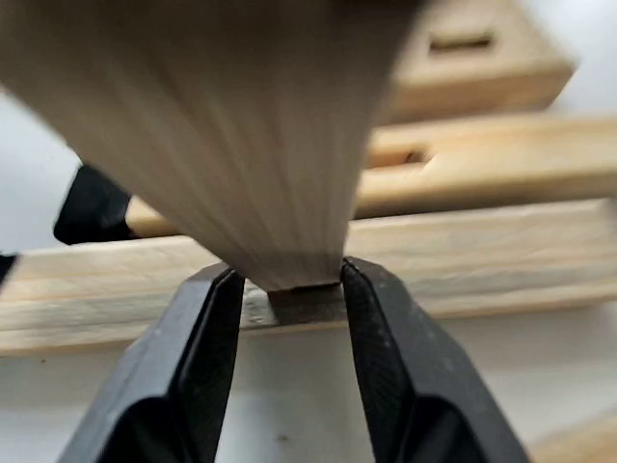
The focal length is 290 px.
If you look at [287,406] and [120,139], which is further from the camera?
[287,406]

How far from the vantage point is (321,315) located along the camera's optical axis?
99 mm

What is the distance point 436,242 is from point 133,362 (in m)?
0.10

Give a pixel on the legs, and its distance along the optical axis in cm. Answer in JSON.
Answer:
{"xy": [462, 164], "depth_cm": 10.5}

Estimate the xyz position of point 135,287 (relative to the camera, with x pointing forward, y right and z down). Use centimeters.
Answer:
(10.7, -6.1, 1.5)

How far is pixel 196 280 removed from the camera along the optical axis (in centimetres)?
7.5

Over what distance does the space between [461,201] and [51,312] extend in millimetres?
153

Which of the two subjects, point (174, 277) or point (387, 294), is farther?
point (174, 277)

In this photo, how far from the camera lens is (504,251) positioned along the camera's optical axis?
0.10m

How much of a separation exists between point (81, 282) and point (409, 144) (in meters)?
0.13

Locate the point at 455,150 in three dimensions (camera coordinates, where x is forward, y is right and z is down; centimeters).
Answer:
(10.7, 5.6, -3.5)

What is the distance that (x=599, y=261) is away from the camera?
0.10m

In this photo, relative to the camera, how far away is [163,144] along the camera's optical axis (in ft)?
0.13

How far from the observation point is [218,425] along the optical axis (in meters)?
0.07

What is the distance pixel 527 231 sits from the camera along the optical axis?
106 millimetres

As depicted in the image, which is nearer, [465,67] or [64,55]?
[64,55]

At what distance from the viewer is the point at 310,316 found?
0.324ft

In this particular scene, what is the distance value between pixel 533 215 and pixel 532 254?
1.5cm
